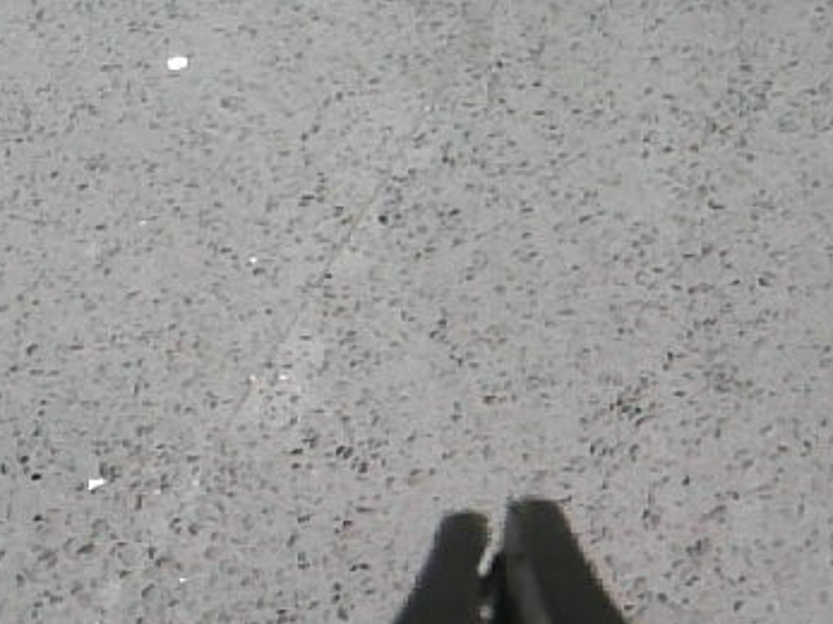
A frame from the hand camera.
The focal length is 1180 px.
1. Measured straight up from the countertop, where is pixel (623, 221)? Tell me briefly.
Its height is 0.000 m.
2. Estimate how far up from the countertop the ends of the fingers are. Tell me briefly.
The drop is 0.117 m.
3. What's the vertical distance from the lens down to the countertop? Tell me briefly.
The camera is at 0.230 m.
